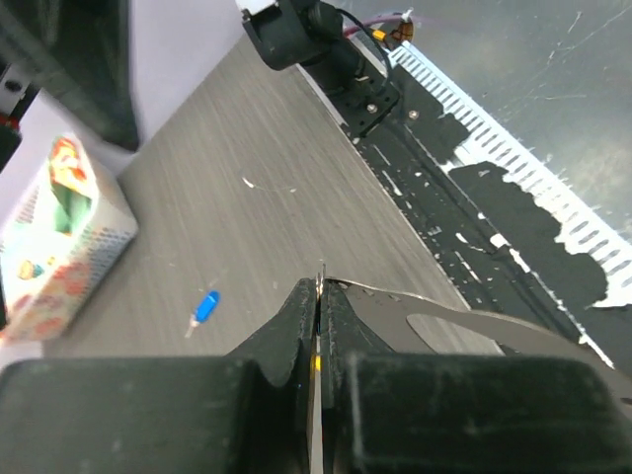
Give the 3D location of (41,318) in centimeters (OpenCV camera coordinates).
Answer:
(-45.8, 13.7, 71.5)

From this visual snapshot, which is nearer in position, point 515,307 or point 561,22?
point 515,307

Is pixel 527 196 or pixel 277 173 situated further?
pixel 277 173

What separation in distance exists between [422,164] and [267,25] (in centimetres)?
22.0

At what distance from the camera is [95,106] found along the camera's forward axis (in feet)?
0.399

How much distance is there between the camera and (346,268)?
47.3cm

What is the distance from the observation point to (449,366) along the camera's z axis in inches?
1.34

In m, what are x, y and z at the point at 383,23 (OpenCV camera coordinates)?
(0.088, -0.277, 0.550)

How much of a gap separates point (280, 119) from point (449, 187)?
0.289m

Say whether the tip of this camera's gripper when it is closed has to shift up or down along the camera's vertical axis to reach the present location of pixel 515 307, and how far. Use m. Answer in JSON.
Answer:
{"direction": "down", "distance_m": 0.042}

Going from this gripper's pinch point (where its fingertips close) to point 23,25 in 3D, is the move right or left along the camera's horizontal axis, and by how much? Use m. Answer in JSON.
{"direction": "left", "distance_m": 0.081}

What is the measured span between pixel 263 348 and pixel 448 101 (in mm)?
436

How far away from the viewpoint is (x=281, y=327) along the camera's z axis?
0.331 feet

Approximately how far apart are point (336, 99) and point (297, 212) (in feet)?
0.508

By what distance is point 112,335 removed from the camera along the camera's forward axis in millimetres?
696

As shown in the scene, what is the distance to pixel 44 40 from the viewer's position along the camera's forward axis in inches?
4.81

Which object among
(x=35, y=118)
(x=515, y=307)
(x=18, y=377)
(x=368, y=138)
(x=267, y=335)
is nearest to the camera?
(x=18, y=377)

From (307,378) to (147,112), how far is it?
0.822m

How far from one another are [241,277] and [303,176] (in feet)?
0.512

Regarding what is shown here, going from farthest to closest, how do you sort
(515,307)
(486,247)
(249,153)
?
(249,153) → (486,247) → (515,307)

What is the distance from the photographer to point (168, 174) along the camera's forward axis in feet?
2.447

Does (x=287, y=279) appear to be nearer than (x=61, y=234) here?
Yes

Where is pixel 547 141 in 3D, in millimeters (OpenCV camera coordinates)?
(212, -87, 384)

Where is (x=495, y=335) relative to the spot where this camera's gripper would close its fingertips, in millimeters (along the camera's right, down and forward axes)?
(154, 66, 213)

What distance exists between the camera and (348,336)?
0.094m

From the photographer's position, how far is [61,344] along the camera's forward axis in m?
0.780

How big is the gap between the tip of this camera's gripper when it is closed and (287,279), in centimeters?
37.0
